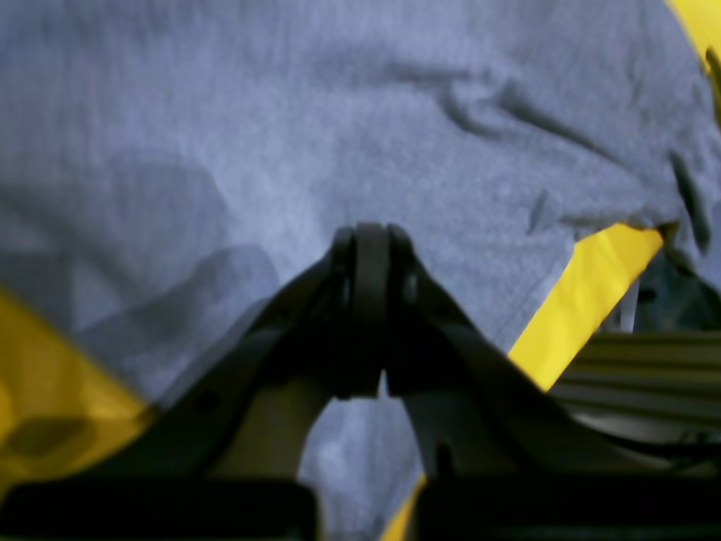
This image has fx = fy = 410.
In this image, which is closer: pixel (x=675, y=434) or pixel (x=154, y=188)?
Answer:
Pixel (x=154, y=188)
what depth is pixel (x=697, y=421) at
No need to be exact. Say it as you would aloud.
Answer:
Thirty-two centimetres
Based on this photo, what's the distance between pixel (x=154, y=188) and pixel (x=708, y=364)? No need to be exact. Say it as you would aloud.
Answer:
Forty centimetres
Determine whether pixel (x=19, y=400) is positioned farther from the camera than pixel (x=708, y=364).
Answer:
No
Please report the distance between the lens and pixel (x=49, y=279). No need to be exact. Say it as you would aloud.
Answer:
Fourteen centimetres
